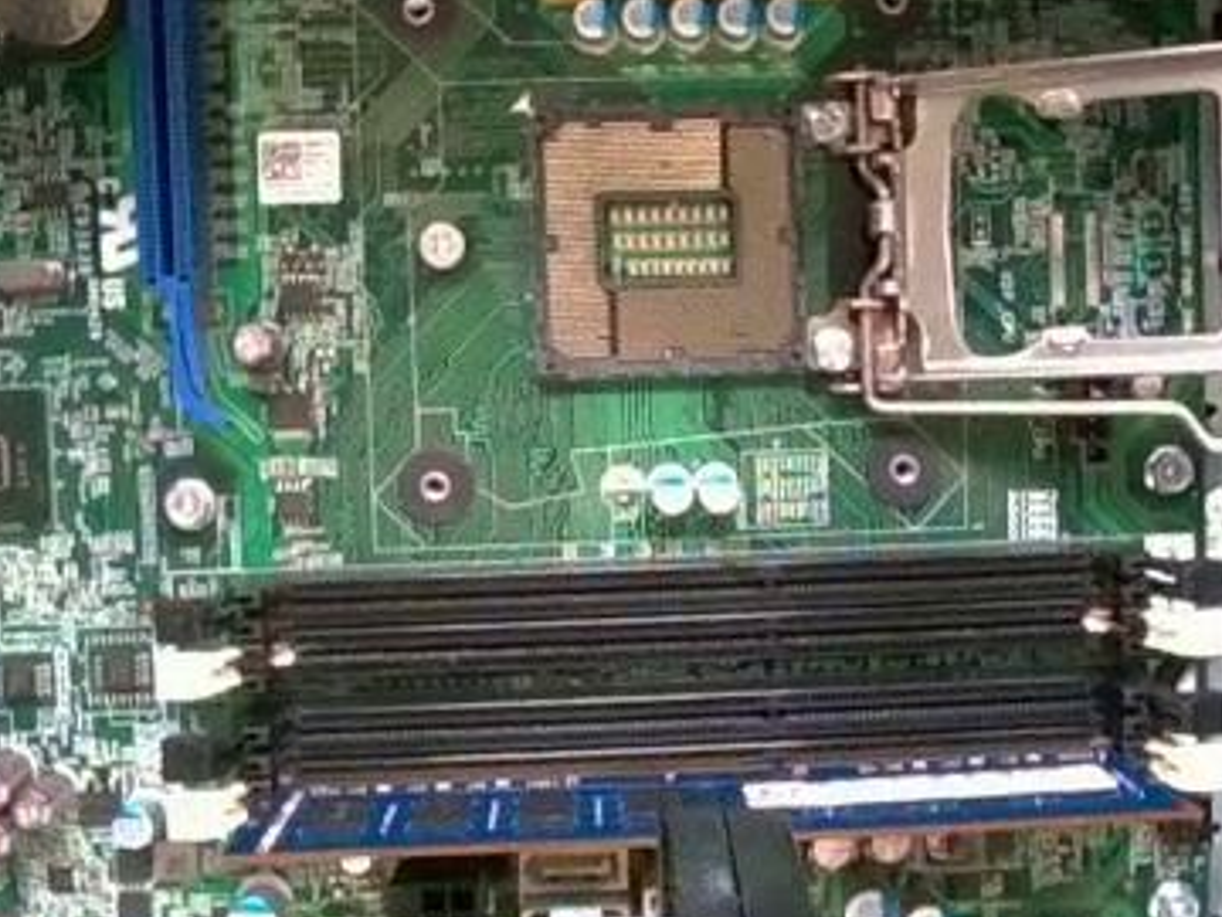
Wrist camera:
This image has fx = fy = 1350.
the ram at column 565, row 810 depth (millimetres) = 194
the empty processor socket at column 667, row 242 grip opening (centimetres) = 3.9
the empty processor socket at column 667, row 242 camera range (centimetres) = 21.2
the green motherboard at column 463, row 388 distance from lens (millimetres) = 213
